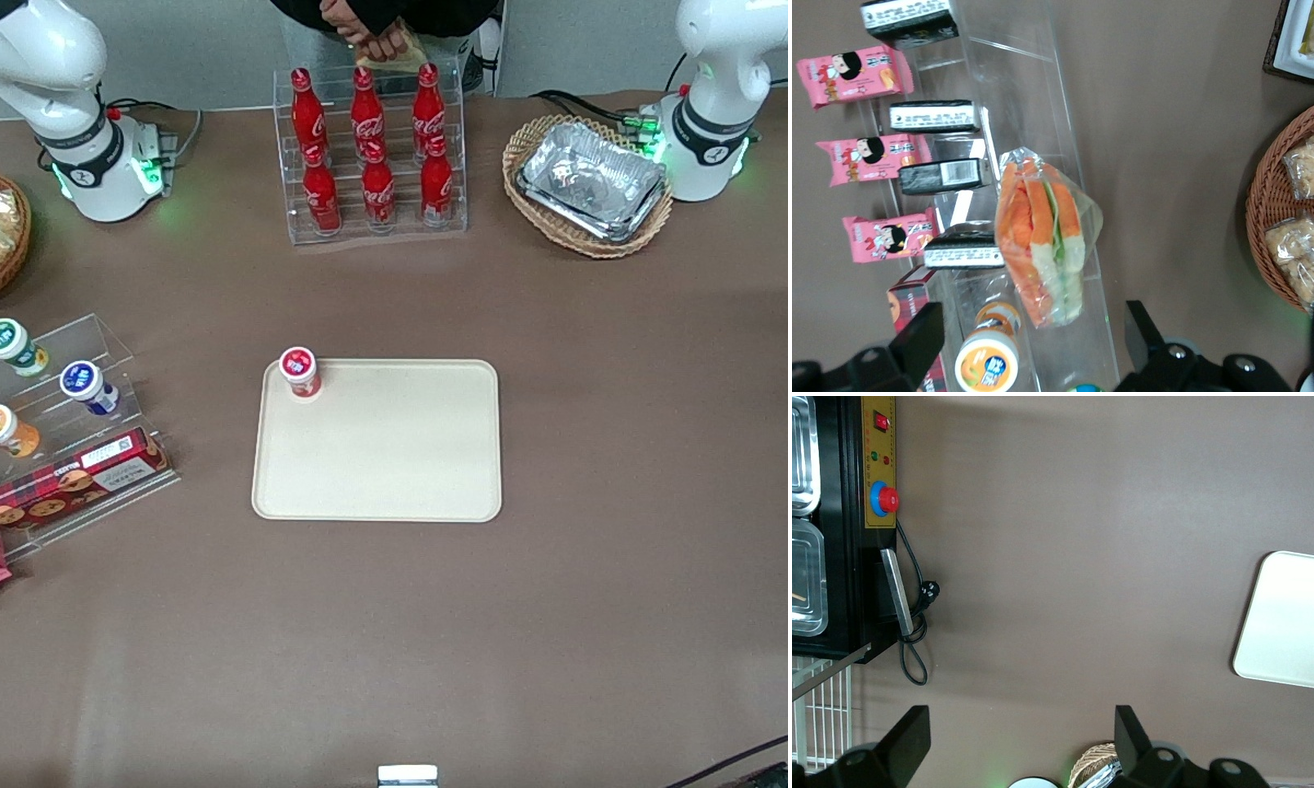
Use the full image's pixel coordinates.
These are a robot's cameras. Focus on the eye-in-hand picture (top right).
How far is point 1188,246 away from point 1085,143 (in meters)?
0.205

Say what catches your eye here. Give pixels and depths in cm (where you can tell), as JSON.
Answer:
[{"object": "clear acrylic stepped stand", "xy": [1028, 123]}, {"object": "sandwich", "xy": [1040, 249], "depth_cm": 17.8}]

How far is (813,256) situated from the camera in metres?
0.431

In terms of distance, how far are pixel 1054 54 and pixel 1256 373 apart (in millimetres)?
403

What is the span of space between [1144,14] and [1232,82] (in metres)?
0.149

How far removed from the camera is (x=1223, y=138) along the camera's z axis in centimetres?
42.7

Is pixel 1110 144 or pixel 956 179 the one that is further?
pixel 1110 144

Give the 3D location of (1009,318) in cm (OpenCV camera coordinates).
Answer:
(-4.8, 12.4, 31.8)

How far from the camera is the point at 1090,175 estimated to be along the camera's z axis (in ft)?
1.404

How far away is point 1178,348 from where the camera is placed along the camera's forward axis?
0.099m

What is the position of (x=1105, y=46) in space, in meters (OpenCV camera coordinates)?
(0.064, -0.197, 0.410)

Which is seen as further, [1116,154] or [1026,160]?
[1116,154]

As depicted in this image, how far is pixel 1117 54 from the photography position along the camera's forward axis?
1.351 ft

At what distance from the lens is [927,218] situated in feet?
1.194

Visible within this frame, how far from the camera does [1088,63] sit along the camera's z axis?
1.352 feet

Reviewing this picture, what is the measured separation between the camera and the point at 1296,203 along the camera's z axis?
413mm

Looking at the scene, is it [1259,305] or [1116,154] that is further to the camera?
[1259,305]

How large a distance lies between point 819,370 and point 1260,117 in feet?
1.665
